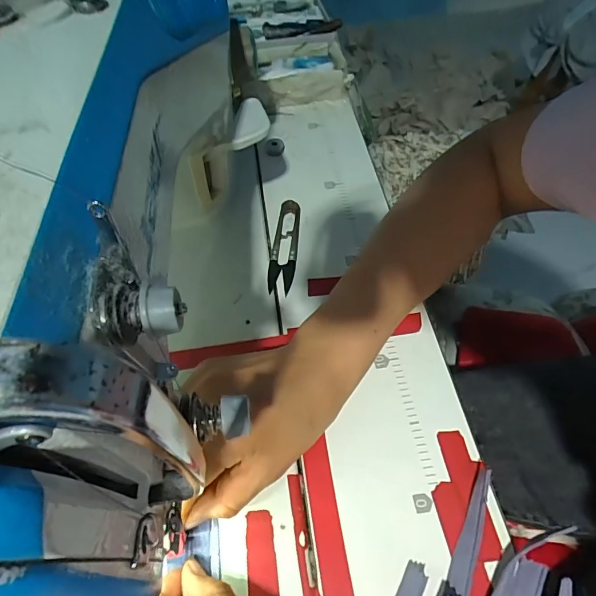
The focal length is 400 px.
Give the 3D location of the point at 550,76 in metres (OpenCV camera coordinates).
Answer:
(0.906, -0.793, 1.452)

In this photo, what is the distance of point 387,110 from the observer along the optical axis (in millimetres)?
1667

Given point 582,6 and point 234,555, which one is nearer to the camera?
point 234,555

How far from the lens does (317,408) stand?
23.9 cm

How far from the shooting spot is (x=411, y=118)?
1709 mm

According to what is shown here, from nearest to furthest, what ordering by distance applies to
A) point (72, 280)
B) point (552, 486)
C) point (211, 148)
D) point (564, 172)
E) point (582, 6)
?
point (72, 280) → point (564, 172) → point (211, 148) → point (552, 486) → point (582, 6)

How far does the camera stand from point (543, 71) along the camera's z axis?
1421 mm

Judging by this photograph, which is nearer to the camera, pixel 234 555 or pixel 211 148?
pixel 234 555

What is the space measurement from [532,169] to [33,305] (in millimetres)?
306

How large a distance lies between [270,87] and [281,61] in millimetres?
54

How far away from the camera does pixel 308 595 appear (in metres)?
0.23

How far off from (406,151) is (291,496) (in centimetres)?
81.2

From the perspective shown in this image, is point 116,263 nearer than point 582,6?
Yes

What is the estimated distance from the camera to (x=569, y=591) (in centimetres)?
22.4

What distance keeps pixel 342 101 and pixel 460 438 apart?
0.40 m

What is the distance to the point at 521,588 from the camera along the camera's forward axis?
23.0 centimetres

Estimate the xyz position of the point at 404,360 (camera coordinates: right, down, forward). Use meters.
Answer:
(0.081, 0.047, 0.308)

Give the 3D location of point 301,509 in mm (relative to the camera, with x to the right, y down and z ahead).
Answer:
(2, 134, 257)

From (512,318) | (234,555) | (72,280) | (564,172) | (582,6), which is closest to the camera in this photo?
(72,280)

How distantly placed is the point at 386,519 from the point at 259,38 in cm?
52.4

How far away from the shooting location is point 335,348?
0.26 meters

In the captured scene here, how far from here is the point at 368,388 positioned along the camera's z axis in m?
0.30
